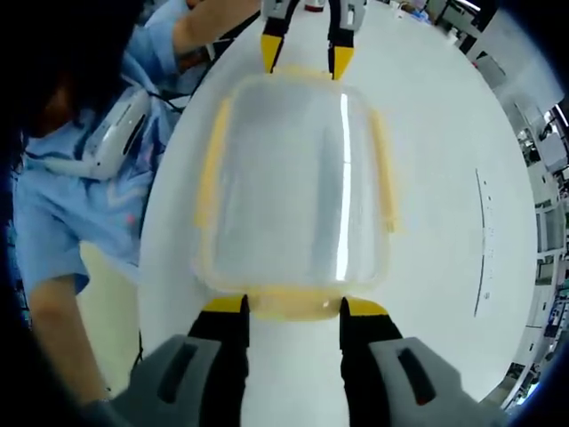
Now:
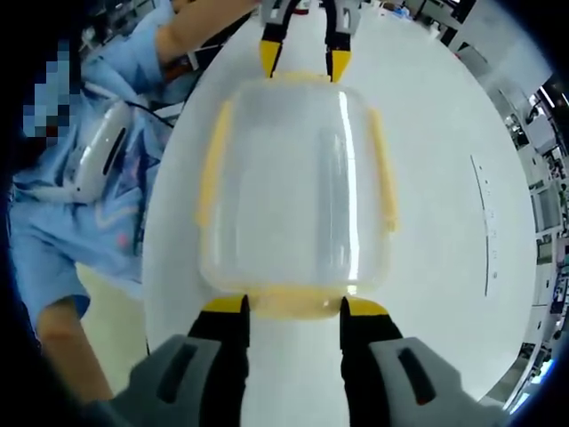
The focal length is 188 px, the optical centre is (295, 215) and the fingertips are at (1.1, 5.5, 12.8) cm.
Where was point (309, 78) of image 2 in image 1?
[311, 75]
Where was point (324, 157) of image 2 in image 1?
[324, 157]
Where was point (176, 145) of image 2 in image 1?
[181, 137]
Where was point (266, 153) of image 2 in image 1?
[264, 151]
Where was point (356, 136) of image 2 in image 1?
[357, 137]
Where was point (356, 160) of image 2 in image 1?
[356, 161]
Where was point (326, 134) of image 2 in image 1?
[326, 134]
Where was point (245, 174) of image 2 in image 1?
[242, 170]
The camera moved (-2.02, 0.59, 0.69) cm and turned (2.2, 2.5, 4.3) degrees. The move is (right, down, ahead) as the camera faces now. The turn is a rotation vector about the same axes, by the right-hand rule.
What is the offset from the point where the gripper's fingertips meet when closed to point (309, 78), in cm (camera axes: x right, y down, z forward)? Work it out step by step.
In image 1: (311, 75)
Lens distortion: too large to triangulate
Depth by eye ≈ 16.5 cm
Right of the camera ≈ 1.5 cm
Down from the camera ≈ -15.0 cm
From the fingertips = (right, down, depth) - fingertips = (1.5, -15.0, 16.5) - (1.1, 5.5, 12.8) = (0.4, -20.5, 3.7) cm
If I closed now, would that point be between the fingertips? no
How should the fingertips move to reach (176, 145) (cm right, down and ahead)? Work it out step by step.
In image 1: (181, 137)
Lens distortion: too large to triangulate
Depth by eye ≈ 21.4 cm
Right of the camera ≈ -17.0 cm
Down from the camera ≈ -10.0 cm
From the fingertips = (right, down, depth) - fingertips = (-17.0, -10.0, 21.4) - (1.1, 5.5, 12.8) = (-18.1, -15.5, 8.6) cm
If I closed now, would that point be between the fingertips? no
